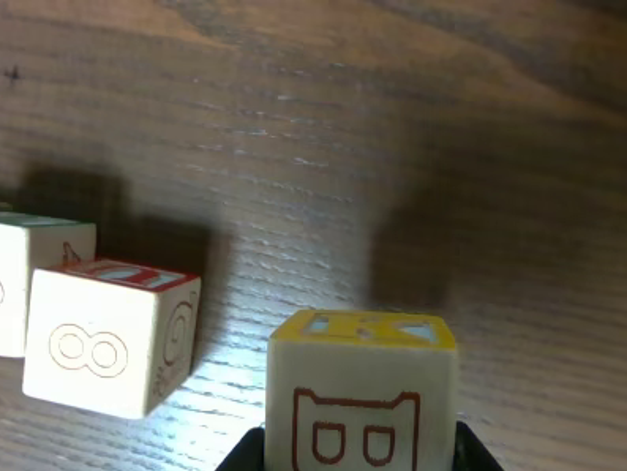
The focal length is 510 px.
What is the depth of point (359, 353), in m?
0.08
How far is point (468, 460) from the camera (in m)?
0.08
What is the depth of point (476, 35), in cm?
12.7
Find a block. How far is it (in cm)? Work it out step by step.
Pixel: (362, 369)
Opposite edges: (266, 416), (453, 428)
Size in the image = √((453 - 266)² + (428 - 416)²) = 187 px
Real size ≈ 3.0 cm
Distance from the camera = focal length · real size / size in the image = 510 · 3.0 / 187 = 8.2 cm
